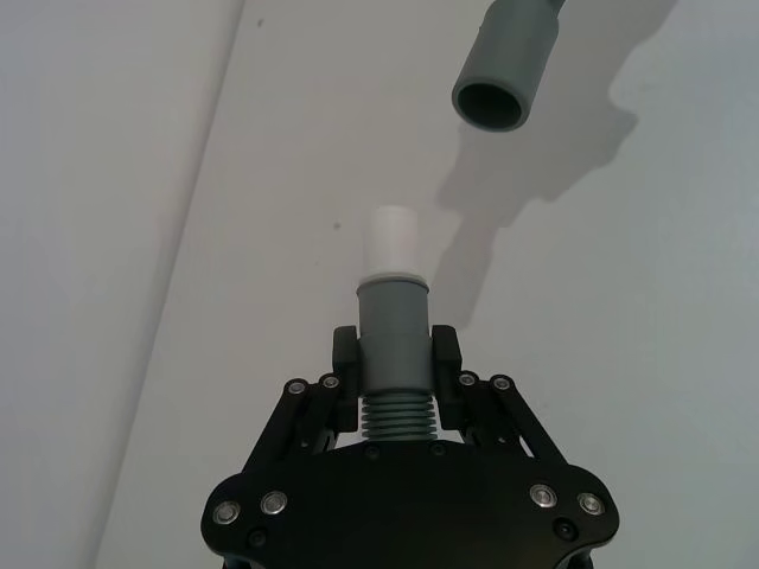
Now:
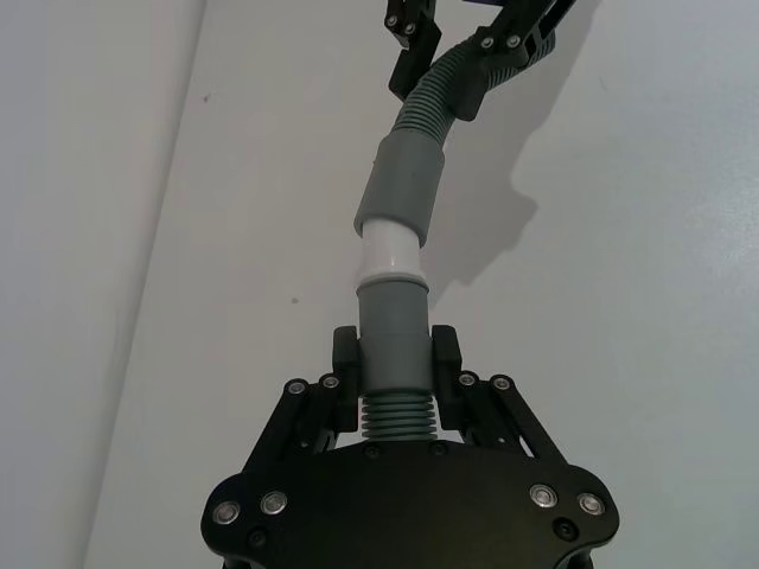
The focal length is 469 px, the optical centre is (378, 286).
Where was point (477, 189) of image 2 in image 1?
[569, 102]
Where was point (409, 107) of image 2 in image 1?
out of view
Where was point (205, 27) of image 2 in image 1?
out of view
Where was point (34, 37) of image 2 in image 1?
out of view
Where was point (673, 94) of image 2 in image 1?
out of view
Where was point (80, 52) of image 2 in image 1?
out of view
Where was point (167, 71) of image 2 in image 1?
out of view
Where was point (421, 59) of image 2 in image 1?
out of view
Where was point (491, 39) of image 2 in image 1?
out of view
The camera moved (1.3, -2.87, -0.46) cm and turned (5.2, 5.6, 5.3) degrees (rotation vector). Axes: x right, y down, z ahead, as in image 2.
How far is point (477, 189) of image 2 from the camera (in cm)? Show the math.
Match in image 1: (569, 102)
Lens distortion: small
With the camera's turn undone = (569, 102) rotated by (-5.2, -5.6, -5.3) degrees = (498, 141)
Shift in y = 141 − 189 = -48 px
Pixels from centre = 141 − 286 = -145 px
Depth = (focal length × move down − pixels from centre × move ahead) ÷ shift = (469 × (-2.87) − (-145) × (-0.46)) ÷ (-48) = (-1346.03 − 66.7) ÷ (-48) = -1412.73 ÷ (-48) = 29.4 cm
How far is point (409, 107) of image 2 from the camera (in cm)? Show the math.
Match in image 1: out of view, so can't triangulate
Depth ≈ 17.4 cm
